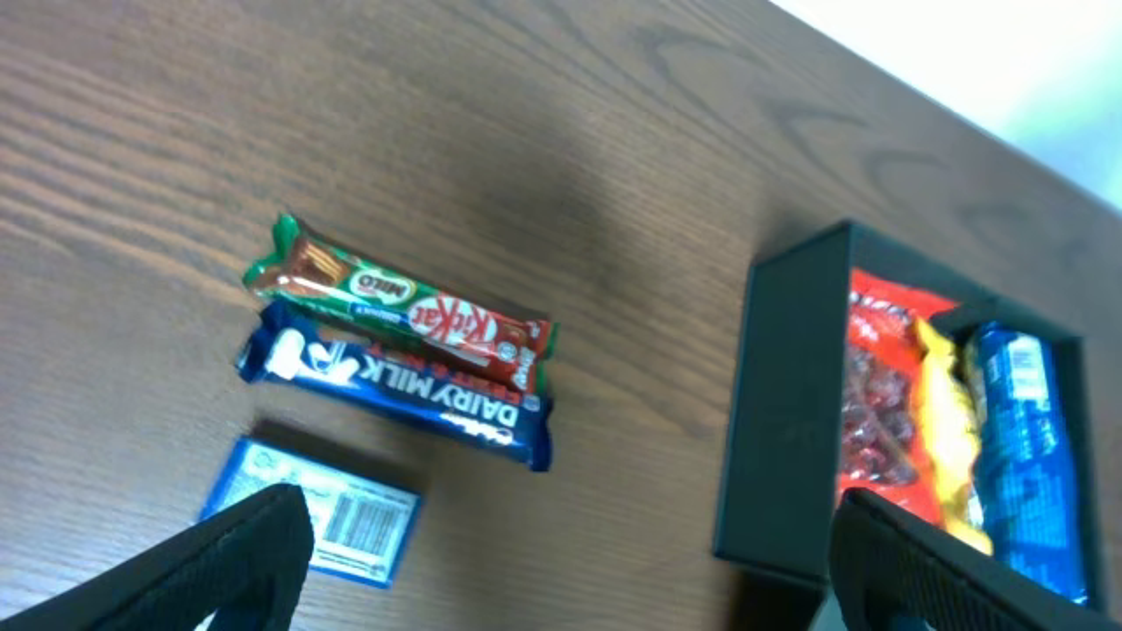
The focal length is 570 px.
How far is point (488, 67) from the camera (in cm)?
32.9
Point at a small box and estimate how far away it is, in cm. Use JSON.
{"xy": [784, 423], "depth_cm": 29.1}
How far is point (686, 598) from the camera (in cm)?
29.6
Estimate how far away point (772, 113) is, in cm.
41.3
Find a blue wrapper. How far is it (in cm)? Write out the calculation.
Pixel: (446, 402)
Opposite edges: (250, 337), (546, 429)
Size in the image = sqrt((546 - 250)**2 + (429 - 337)**2) = 310 px
Actual size ~ 13.5 cm
Depth = focal length * actual size / size in the image = 570 * 13.5 / 310 = 24.8 cm
